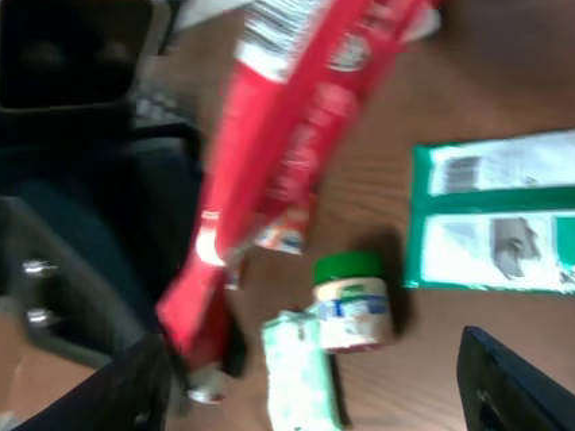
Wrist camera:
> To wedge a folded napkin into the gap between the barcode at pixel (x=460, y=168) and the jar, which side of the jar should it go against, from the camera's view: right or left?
Right.
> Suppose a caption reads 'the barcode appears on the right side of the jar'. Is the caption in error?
No.
